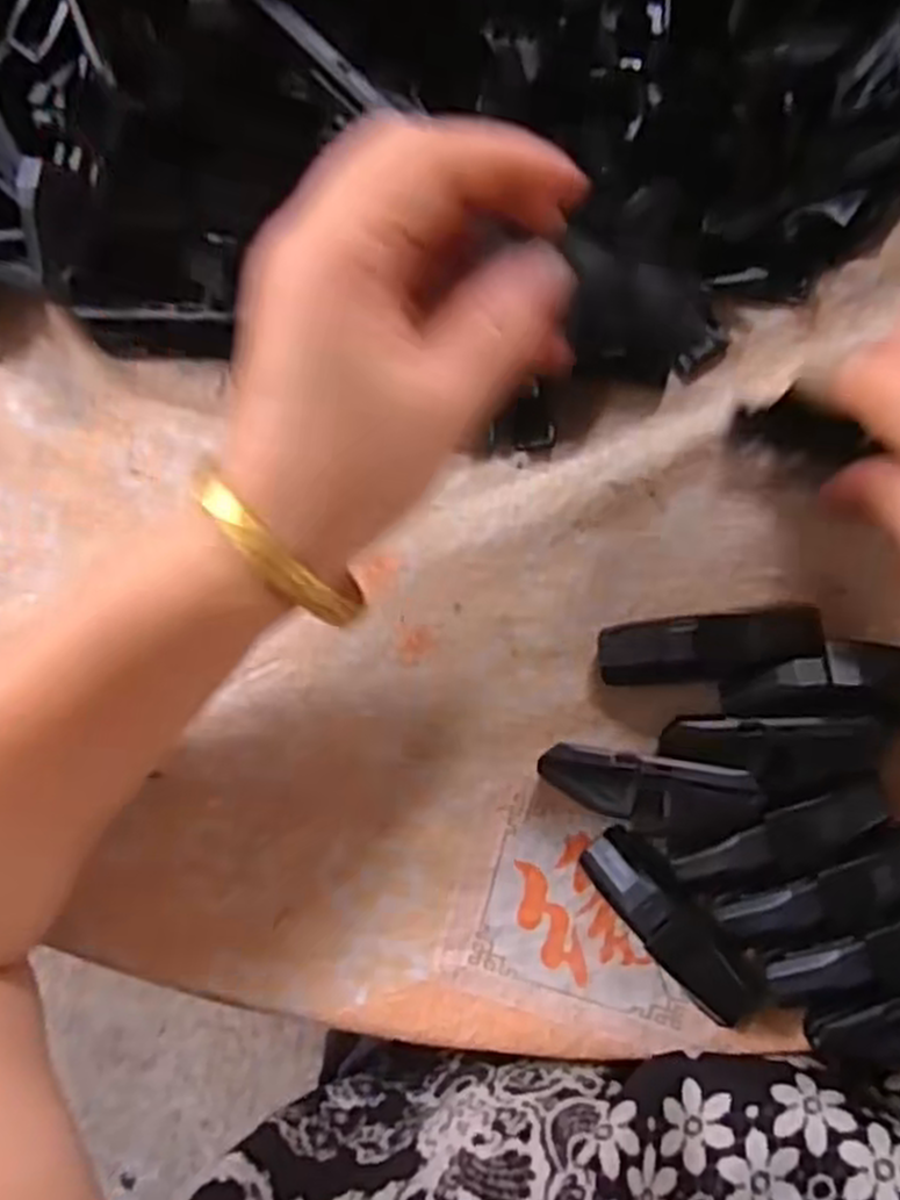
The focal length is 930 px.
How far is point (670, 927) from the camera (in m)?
0.30
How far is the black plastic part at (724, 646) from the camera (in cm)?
31.3
